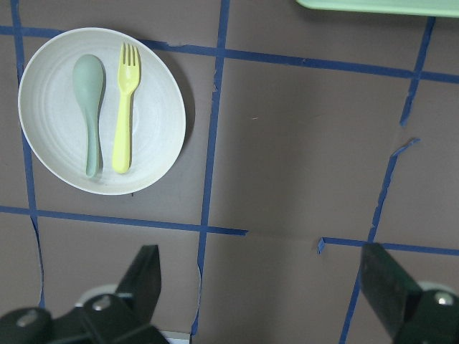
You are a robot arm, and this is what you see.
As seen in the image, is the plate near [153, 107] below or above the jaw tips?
above
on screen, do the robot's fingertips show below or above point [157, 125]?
below
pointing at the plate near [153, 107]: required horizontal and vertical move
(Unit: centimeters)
12.0 cm to the left, 6.2 cm up
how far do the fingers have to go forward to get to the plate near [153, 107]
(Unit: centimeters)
about 27.7 cm
